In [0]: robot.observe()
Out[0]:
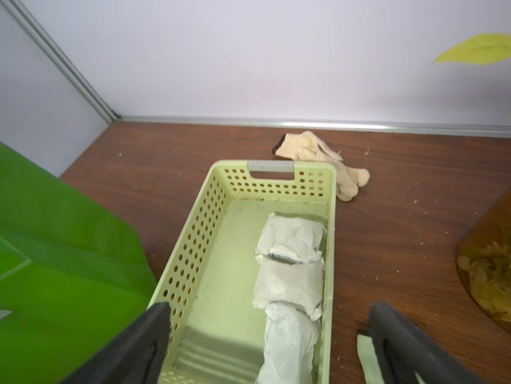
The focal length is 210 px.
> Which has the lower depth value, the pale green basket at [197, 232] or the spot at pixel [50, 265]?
That would be the spot at pixel [50, 265].
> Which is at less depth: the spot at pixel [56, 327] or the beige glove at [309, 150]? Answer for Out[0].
The spot at pixel [56, 327] is nearer the lens.
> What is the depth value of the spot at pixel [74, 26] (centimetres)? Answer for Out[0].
54.6 cm.
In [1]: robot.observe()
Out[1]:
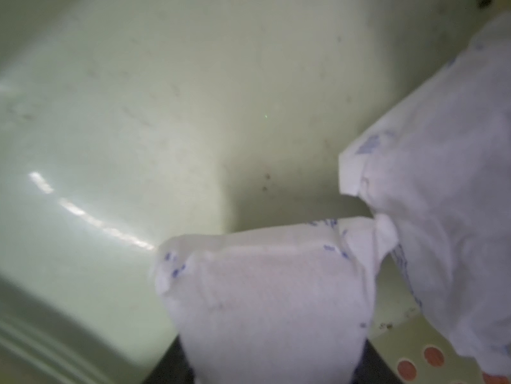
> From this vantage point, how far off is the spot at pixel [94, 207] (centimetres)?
I'd estimate 8.9 cm.
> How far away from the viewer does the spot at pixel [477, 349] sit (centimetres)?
Approximately 7.5 cm.
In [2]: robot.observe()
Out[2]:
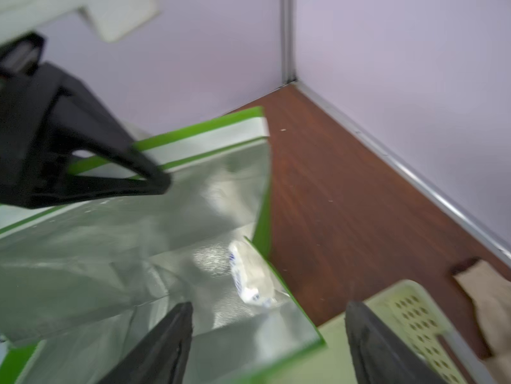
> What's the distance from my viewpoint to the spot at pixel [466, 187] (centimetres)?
39.1 cm from the camera.
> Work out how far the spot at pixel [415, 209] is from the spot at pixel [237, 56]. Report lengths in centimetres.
Roughly 58.3 cm in a straight line.
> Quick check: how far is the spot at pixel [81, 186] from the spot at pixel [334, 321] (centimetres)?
I'd say 36.2 cm.
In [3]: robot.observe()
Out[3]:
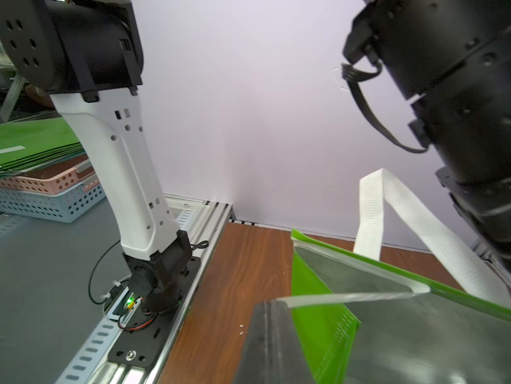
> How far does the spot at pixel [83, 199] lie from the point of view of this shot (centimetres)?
About 56.5 cm.
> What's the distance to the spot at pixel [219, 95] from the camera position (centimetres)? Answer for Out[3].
51.2 cm.
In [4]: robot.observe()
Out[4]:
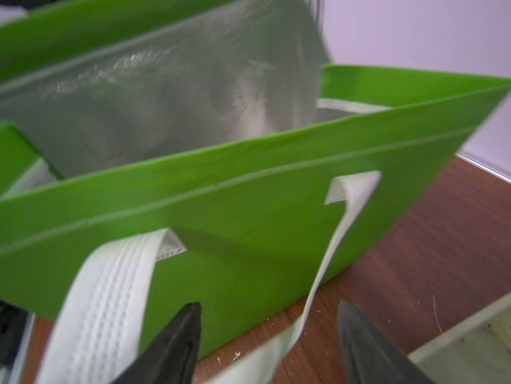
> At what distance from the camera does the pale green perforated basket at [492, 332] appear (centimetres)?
20.6 cm, roughly.
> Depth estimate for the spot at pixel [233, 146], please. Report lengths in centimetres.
I'd say 7.8 cm.
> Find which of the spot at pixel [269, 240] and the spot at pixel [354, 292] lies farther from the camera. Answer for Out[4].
The spot at pixel [354, 292] is further away.
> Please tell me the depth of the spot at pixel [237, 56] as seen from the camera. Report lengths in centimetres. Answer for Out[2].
62.5 cm.
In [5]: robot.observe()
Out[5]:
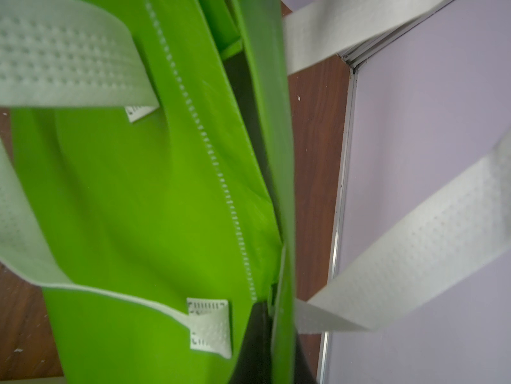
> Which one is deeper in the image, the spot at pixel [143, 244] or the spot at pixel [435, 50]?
The spot at pixel [435, 50], by depth.
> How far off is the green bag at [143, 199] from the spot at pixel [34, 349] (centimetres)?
About 21.8 cm apart.
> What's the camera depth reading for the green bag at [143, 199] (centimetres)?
Looks like 10.5 cm.
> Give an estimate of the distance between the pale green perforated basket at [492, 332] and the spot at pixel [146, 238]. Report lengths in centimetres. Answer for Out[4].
Looks like 32.2 cm.
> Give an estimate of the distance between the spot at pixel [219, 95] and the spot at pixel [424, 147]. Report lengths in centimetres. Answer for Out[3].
Estimated: 46.4 cm.
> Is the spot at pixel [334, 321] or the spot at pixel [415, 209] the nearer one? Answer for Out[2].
It looks like the spot at pixel [334, 321] is nearer.
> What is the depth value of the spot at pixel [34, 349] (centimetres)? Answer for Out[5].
About 19.8 cm.
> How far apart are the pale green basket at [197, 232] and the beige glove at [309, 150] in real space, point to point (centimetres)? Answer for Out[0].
27.4 cm
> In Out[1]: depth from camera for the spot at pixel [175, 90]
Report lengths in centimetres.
Approximately 7.8 cm.
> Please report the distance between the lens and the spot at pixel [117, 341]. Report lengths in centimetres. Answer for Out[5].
The camera is 14.6 cm from the spot at pixel [117, 341].
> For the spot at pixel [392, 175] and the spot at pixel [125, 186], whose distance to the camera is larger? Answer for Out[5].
That's the spot at pixel [392, 175].
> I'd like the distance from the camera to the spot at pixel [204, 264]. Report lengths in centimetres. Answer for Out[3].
It's roughly 48.3 cm from the lens.
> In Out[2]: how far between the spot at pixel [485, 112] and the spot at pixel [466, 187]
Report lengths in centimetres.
About 13.4 cm.
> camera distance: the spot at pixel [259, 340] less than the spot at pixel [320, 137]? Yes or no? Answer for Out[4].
No
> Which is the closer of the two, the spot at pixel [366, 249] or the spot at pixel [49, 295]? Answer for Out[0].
That's the spot at pixel [49, 295].
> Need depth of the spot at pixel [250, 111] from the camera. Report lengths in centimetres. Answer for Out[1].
It's 8.2 cm away.
